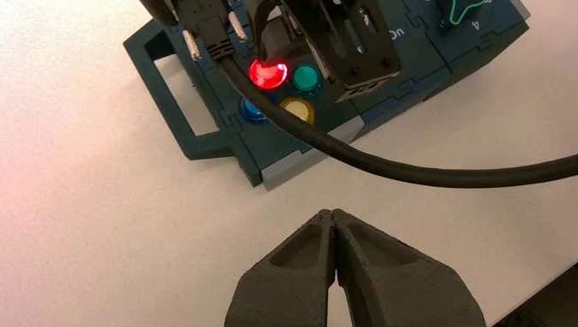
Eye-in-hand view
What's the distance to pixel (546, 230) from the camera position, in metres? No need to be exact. 0.41m
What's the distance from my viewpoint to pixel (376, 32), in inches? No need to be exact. 9in
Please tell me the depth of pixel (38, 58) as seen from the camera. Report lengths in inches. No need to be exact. 16in
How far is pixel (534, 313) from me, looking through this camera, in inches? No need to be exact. 26in
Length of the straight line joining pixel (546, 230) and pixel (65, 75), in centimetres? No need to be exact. 56cm
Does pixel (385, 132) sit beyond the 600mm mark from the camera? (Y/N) N
